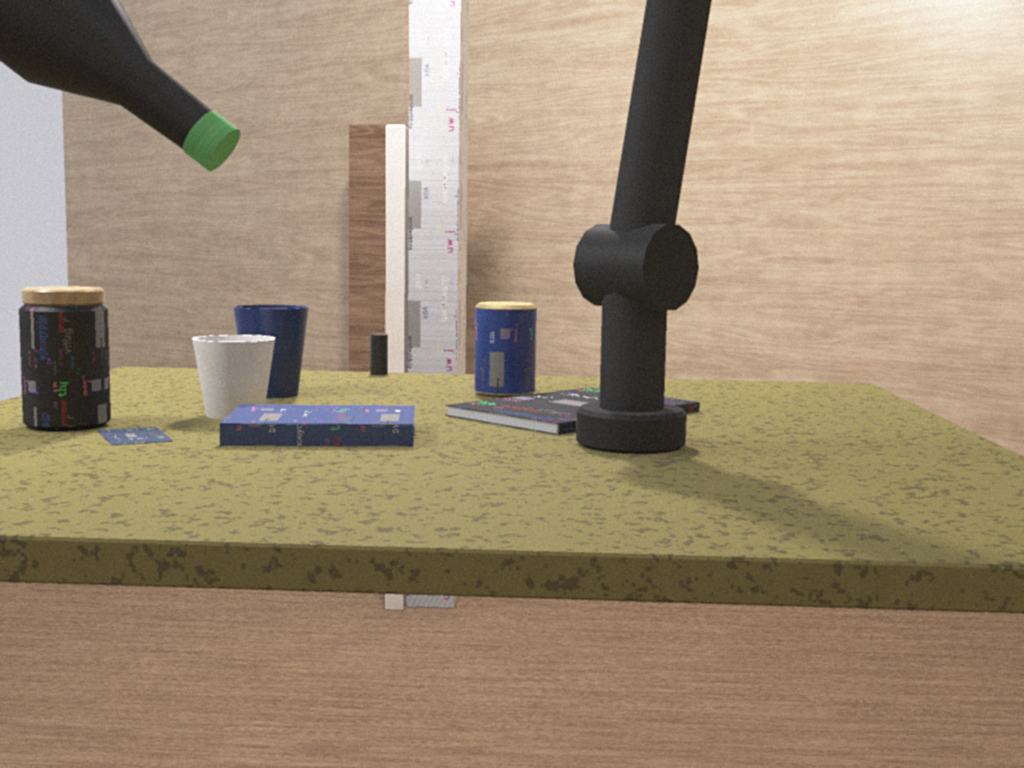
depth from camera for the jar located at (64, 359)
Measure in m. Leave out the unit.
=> 1.09
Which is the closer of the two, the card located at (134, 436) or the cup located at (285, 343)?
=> card
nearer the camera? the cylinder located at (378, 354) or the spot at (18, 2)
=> spot at (18, 2)
